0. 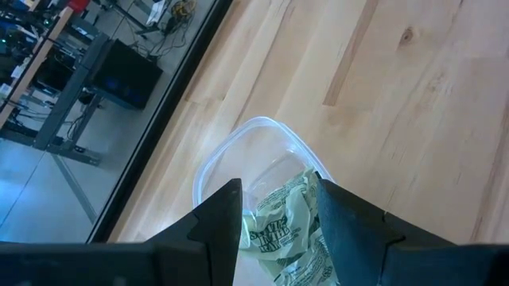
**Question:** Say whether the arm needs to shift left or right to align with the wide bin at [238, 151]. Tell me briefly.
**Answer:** The wide bin at [238, 151]? left.

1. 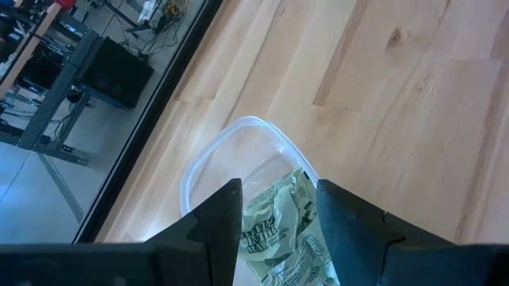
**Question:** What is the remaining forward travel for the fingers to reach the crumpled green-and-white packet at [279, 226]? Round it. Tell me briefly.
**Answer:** Around 0.03 m forward.

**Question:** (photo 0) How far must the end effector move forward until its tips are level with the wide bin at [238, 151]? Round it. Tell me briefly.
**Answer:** Around 0.14 m to go.

